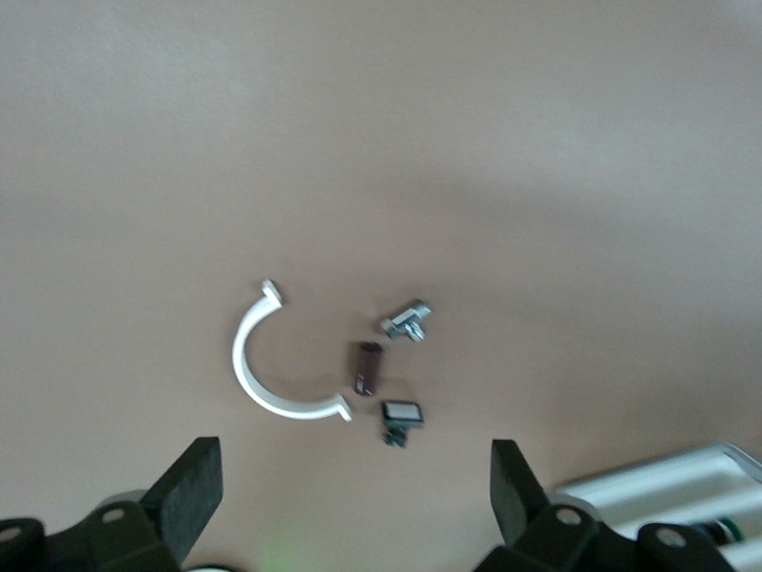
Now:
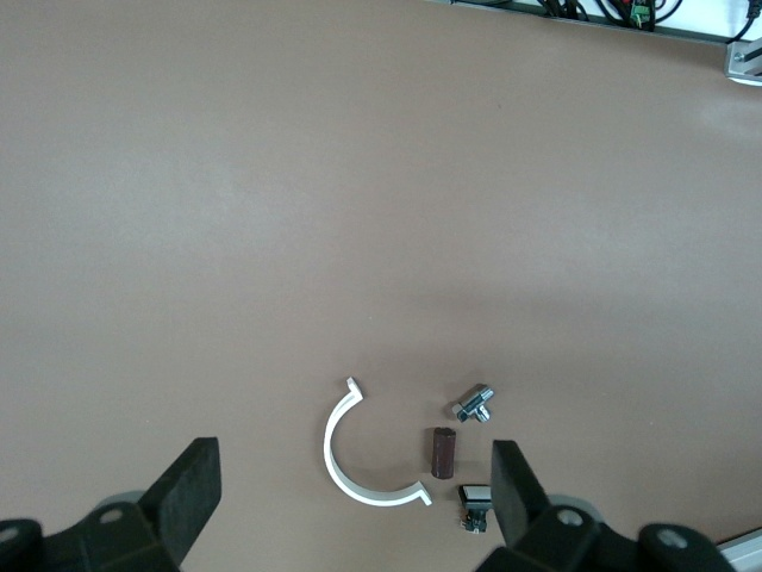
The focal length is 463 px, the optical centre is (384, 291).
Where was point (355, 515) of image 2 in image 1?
[268, 424]
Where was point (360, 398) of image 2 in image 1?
[277, 304]
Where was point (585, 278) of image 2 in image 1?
[552, 190]
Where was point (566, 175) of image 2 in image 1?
[552, 58]
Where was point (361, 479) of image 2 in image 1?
[276, 389]
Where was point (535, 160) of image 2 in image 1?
[517, 32]
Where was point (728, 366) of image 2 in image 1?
[683, 303]
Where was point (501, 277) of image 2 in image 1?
[456, 178]
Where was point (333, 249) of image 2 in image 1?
[252, 122]
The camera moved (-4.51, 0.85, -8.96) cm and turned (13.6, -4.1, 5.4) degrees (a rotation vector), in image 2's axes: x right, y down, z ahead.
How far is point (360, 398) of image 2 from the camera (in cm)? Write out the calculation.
Same point in image 1: (277, 304)
Lens distortion: small
Without the rotation = (277, 304) rotated by (-13.6, 4.1, -5.4) degrees = (315, 425)
Parallax in x = 315 - 360 = -45 px
Pixels from centre = 315 - 384 = -69 px
Depth = (focal length * move right - pixels from centre * move ahead) / parallax = (463 * (-4.51) - (-69) * (-8.96)) / (-45) = (-2088.13 - 618.24) / (-45) = -2706.37 / (-45) = 60.1 cm
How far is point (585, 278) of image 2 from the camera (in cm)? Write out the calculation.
Same point in image 1: (552, 190)
Lens distortion: small
Without the rotation = (552, 190) rotated by (-13.6, 4.1, -5.4) degrees = (580, 283)
Parallax in x = 580 - 585 = -5 px, too small to triangulate
Depth by eye ≈ 62.2 cm
